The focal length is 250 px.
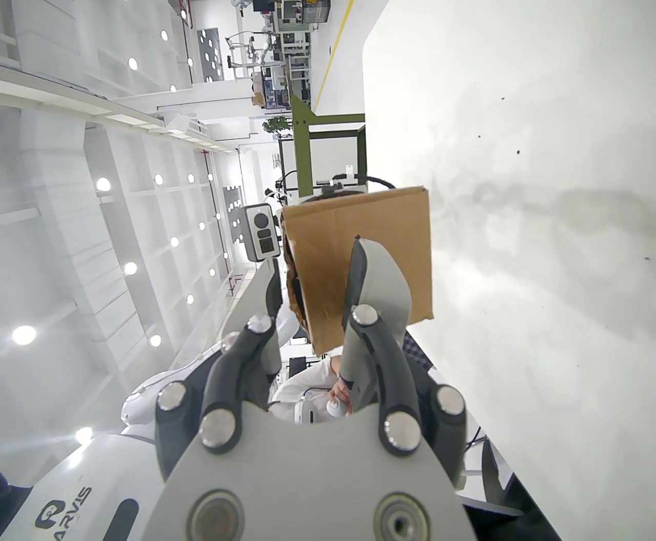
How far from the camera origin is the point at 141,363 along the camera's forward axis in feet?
13.28

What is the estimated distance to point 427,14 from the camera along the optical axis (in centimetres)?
28.1

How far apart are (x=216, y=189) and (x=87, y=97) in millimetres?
3594

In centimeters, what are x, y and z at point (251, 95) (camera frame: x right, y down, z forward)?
(-135.5, -313.2, 453.7)

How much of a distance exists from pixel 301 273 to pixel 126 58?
642.1cm

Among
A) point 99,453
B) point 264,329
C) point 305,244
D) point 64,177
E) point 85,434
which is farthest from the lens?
point 64,177

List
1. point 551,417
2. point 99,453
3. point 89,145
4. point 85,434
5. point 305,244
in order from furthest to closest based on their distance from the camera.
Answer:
point 89,145 > point 85,434 > point 99,453 > point 551,417 > point 305,244

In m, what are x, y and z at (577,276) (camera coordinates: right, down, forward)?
(0.185, 0.012, 0.163)

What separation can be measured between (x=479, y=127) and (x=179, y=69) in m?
7.57

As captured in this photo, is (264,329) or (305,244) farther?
(305,244)

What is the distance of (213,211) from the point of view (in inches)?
271.26

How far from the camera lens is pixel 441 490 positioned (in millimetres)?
48

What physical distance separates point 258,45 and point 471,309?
5796 mm

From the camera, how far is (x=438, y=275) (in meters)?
0.36

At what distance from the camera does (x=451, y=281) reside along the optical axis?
0.33m

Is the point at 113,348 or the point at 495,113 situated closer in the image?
the point at 495,113

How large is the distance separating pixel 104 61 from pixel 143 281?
3.82 m

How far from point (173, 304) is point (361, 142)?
523.5 cm

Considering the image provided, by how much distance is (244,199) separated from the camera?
267.98 inches

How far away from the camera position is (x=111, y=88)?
3840 mm

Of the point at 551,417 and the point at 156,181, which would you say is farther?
the point at 156,181

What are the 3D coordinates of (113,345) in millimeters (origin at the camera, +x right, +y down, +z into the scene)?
(-3301, 1356, 3678)

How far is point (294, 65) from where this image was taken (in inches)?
160.92
